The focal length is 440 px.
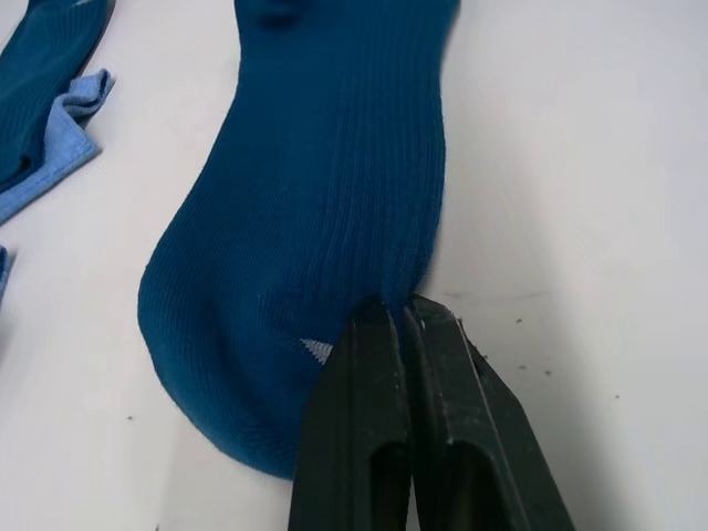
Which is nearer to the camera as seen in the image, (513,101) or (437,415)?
(437,415)

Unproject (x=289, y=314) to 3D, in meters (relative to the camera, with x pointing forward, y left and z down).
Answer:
(0.099, 0.015, 0.011)

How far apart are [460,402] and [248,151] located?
0.105m

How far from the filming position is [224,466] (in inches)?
3.70

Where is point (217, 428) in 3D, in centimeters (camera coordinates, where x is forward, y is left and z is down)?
(9.1, 2.9, 3.5)

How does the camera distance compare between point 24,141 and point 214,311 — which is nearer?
point 214,311

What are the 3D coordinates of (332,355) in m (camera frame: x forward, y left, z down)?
(0.073, 0.004, 0.015)

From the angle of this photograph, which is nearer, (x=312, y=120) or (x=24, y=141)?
(x=312, y=120)

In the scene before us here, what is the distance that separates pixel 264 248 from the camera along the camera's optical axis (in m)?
0.113

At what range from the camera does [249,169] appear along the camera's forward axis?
13.2 centimetres

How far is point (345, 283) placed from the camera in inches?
3.94

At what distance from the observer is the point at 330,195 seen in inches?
4.53

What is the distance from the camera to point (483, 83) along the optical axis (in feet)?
0.417

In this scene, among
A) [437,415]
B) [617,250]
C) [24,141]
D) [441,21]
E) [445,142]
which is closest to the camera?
[437,415]

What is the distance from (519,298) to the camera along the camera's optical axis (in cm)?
9.5

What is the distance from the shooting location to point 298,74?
6.01 inches

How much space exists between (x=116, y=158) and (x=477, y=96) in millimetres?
141

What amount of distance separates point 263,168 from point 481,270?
7.1cm

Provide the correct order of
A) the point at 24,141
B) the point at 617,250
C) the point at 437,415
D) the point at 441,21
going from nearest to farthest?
1. the point at 437,415
2. the point at 617,250
3. the point at 441,21
4. the point at 24,141

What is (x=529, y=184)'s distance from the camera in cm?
10.7

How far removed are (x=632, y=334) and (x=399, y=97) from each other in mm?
87

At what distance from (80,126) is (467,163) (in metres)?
0.180

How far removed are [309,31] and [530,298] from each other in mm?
131
